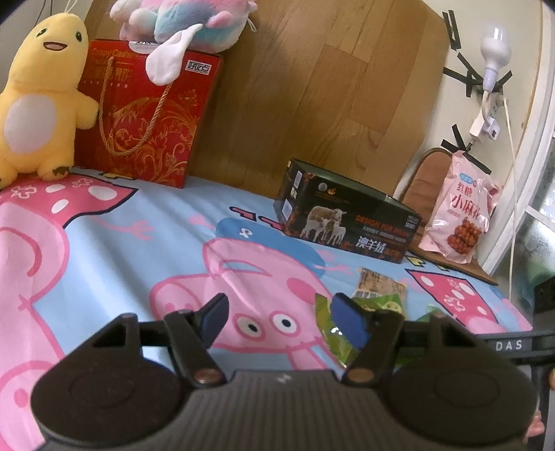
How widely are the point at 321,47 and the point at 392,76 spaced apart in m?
0.144

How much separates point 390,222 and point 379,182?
207 millimetres

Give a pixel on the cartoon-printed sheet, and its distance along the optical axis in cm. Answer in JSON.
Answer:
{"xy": [139, 250], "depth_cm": 19.0}

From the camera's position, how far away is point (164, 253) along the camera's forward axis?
0.201 m

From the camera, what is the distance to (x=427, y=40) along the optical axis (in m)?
0.350

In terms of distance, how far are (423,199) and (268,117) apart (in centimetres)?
38.2

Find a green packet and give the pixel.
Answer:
(331, 333)

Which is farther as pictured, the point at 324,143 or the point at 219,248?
the point at 324,143

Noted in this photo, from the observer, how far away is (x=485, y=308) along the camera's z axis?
1.113 ft

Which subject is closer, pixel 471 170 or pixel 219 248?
pixel 219 248

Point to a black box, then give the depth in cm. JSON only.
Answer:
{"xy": [347, 226], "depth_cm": 32.9}

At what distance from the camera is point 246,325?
0.556 ft

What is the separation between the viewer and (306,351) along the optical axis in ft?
0.548

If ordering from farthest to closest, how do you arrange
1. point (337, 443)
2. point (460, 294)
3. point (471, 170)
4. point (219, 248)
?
point (471, 170) > point (460, 294) > point (219, 248) > point (337, 443)

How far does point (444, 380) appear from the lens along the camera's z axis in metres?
0.048

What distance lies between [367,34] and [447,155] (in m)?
0.320

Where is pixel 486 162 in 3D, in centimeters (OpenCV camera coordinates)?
(55.1, -20.7, 52.0)

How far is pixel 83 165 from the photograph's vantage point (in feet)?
0.937

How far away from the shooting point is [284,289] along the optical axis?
0.725ft

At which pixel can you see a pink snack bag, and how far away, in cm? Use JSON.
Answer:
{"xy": [458, 222], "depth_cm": 46.0}

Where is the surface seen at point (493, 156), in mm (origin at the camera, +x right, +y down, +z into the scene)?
(580, -226, 514)
